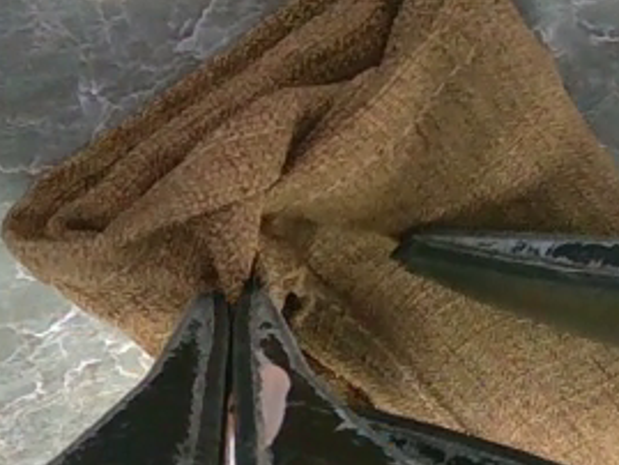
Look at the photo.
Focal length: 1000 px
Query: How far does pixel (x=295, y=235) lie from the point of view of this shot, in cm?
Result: Approx. 16.1 centimeters.
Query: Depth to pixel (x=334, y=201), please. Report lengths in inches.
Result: Approx. 6.1 inches.
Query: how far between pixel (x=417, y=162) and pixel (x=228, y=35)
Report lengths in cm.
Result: Approx. 3.6 centimeters.
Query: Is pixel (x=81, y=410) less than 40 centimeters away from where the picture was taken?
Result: Yes.
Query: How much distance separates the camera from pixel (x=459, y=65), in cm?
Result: Approx. 15.4 centimeters.
